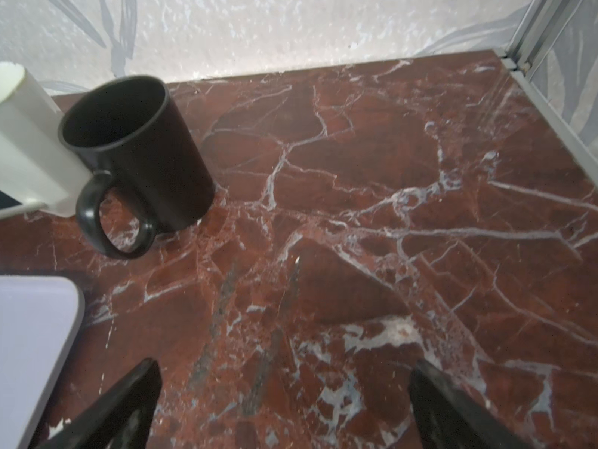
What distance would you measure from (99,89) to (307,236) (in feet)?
0.655

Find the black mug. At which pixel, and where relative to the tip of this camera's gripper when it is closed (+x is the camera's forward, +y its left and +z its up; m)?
(141, 155), offset (0.071, 0.100, 0.095)

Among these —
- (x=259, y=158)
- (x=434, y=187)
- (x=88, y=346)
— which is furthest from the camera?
(x=259, y=158)

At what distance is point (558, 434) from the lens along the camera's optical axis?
0.482 ft

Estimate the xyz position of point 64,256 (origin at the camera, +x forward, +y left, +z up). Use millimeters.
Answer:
(226, 225, -28)

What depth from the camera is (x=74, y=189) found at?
226 mm

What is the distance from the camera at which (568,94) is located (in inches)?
13.12

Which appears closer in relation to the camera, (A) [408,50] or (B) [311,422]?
(B) [311,422]

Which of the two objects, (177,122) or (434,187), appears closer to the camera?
(177,122)

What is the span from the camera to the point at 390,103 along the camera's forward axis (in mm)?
305

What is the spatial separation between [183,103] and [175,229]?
0.202 m

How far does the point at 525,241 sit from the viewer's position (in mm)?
207

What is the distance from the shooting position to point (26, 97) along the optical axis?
177 millimetres

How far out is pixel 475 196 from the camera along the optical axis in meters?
0.230

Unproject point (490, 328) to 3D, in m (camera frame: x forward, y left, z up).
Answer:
(0.176, -0.125, -0.064)

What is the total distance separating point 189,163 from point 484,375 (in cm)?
24.7

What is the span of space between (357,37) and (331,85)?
0.320ft

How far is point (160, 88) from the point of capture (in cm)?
18.7
